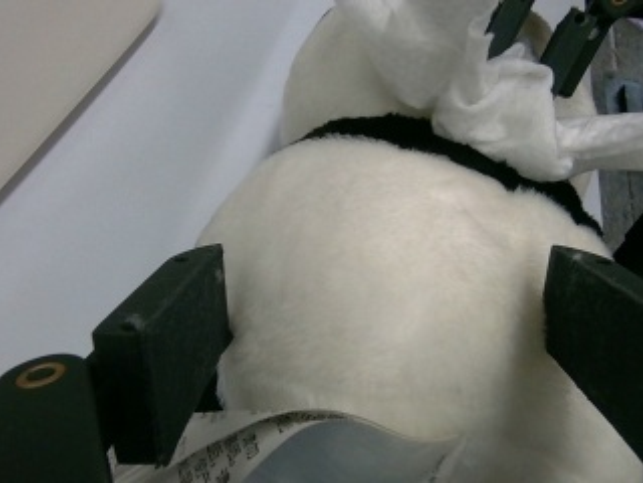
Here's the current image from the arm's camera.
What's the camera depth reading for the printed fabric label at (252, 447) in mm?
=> 77 mm
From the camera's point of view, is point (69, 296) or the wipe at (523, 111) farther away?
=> point (69, 296)
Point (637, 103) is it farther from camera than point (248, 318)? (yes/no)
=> yes
